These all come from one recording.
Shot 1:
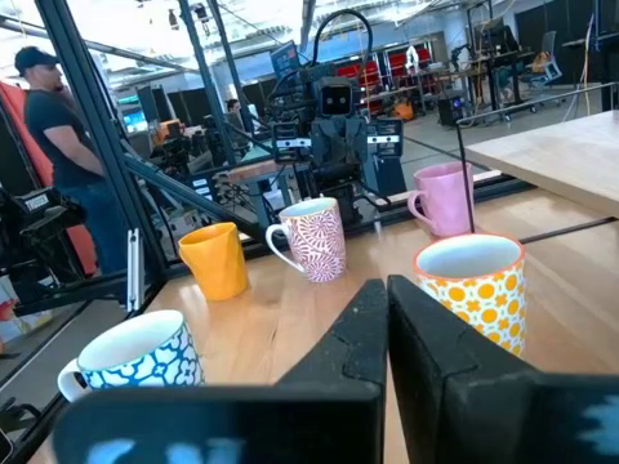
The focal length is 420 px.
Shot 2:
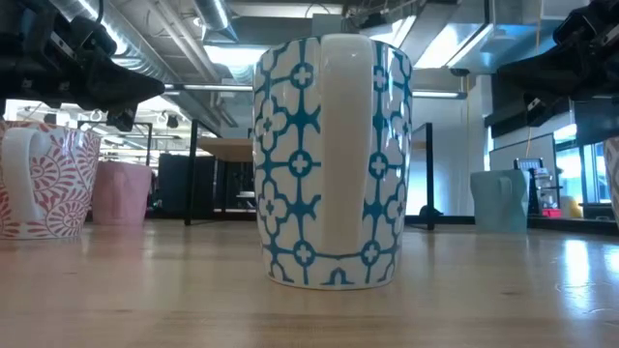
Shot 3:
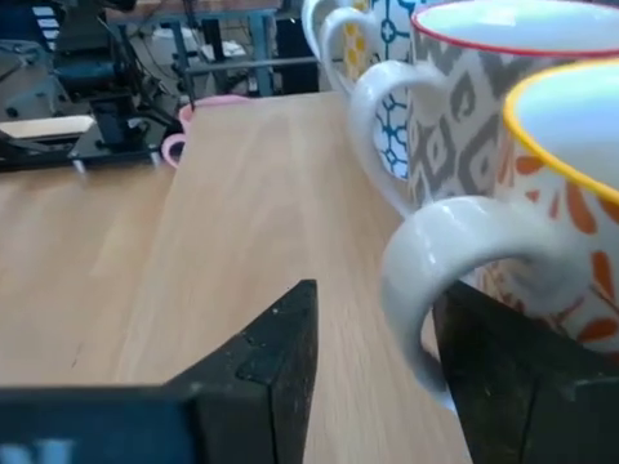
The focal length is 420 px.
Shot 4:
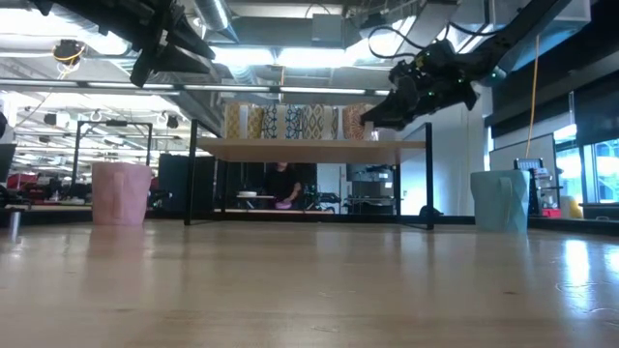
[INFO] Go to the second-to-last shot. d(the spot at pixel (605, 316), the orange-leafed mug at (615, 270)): 0.01 m
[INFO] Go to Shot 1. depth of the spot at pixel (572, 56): 3.94 m
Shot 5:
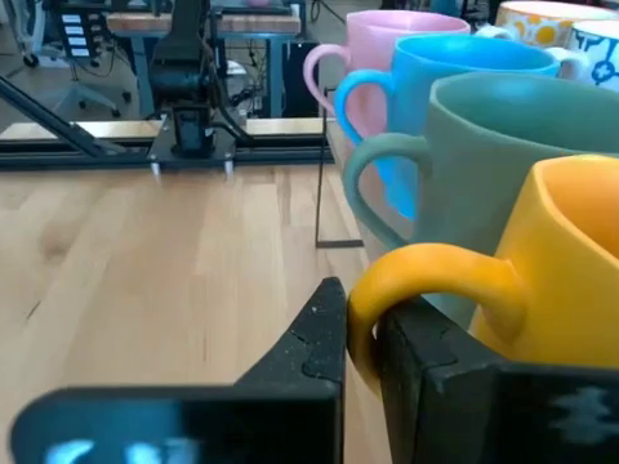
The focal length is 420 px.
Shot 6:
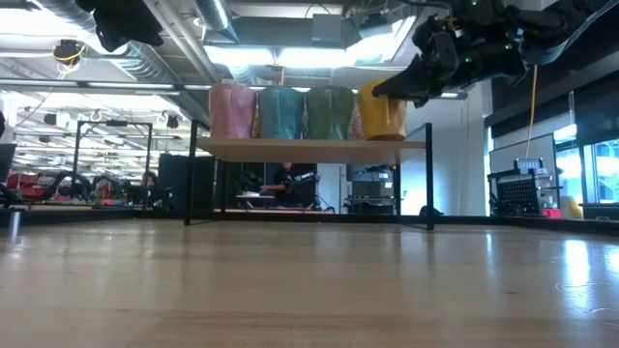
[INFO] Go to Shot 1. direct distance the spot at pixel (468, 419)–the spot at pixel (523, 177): 0.36 m
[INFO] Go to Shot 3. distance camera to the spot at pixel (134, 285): 0.42 m
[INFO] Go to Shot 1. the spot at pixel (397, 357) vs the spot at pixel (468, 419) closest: the spot at pixel (468, 419)
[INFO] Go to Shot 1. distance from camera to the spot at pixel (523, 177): 0.36 m
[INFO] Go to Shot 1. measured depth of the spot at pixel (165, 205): 0.83 m
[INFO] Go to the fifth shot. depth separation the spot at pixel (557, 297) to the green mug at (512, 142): 0.05 m
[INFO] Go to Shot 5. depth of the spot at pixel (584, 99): 0.18 m
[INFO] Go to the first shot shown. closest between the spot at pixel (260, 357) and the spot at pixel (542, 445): the spot at pixel (542, 445)
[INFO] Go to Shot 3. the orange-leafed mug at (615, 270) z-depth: 0.07 m
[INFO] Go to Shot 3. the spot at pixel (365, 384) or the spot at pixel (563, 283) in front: the spot at pixel (563, 283)
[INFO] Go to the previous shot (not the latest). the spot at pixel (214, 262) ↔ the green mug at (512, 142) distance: 0.36 m
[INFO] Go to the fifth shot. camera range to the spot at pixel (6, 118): 2.76 m
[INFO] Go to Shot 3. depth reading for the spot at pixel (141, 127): 0.63 m
